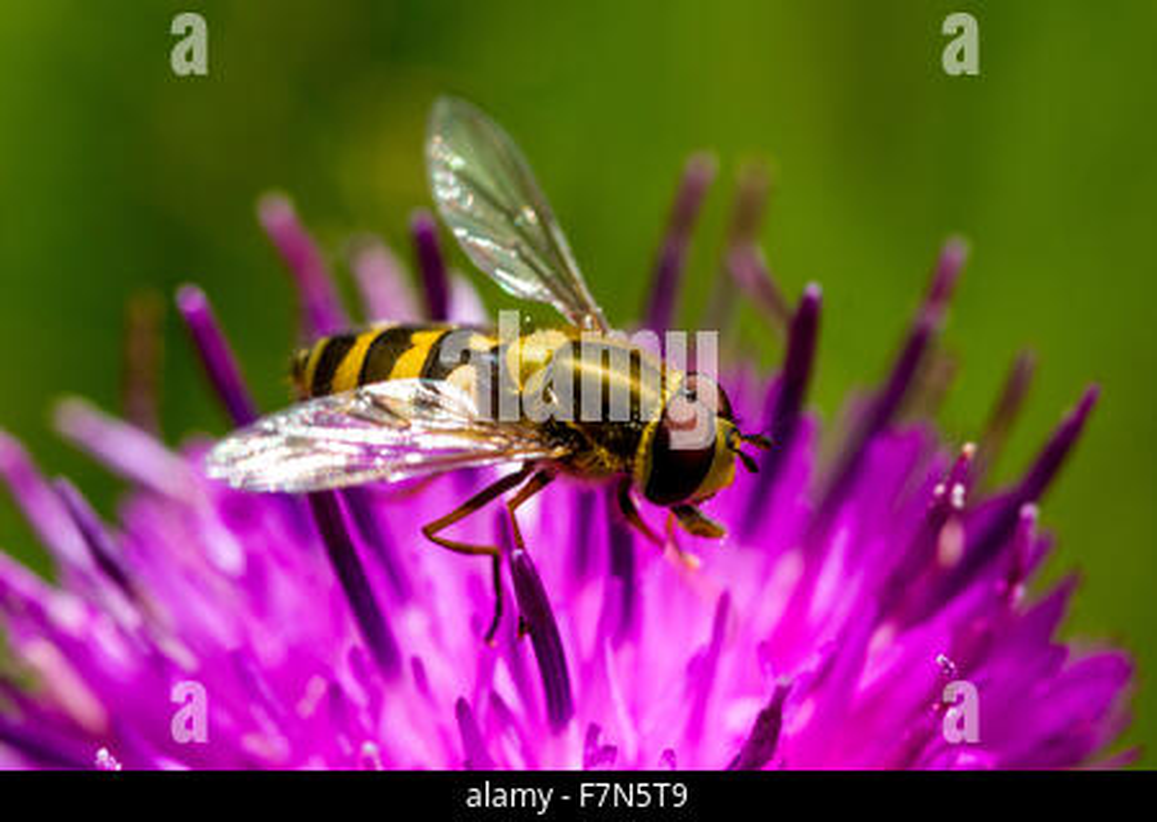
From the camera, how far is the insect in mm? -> Maybe 56mm.
